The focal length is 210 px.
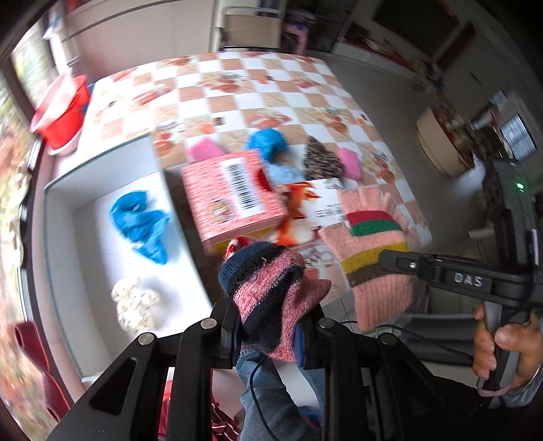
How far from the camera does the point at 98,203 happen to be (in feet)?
0.92

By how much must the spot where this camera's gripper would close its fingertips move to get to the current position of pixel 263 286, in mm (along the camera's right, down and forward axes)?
(-1, -12, -46)

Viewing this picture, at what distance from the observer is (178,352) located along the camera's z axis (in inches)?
2.37

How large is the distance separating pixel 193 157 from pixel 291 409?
1.647 feet

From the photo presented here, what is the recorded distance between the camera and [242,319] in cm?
8.3

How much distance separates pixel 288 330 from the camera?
0.266ft

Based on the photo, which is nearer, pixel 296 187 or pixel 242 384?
pixel 296 187

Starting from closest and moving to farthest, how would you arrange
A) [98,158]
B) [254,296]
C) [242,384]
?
[254,296], [98,158], [242,384]

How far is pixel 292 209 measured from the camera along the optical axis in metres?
0.28

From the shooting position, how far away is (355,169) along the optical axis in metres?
0.40

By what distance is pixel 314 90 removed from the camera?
1.624 feet

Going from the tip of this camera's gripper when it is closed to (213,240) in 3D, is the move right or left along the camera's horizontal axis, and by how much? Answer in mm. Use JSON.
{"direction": "left", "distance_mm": 45}

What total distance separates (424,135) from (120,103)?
2232 mm

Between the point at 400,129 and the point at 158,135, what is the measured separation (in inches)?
79.21

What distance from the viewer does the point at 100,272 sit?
0.25 m

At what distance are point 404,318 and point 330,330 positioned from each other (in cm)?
110.8

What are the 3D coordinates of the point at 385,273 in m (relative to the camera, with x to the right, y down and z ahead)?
(0.114, 0.040, 0.173)

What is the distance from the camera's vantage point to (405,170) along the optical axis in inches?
50.92

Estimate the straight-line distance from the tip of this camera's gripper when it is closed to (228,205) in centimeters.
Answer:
8.0

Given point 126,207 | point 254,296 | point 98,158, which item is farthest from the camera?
point 126,207

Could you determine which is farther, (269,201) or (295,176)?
(295,176)

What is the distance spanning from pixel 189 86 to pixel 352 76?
2.02m

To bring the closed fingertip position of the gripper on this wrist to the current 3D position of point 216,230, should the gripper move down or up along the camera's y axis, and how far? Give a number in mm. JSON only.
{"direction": "up", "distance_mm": 36}

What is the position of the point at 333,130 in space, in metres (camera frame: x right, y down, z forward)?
(0.164, -0.248, 0.452)

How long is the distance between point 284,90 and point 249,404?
78.1 cm

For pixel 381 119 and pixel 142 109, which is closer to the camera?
pixel 142 109

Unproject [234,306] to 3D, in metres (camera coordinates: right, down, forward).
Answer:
(-0.014, 0.033, 0.088)
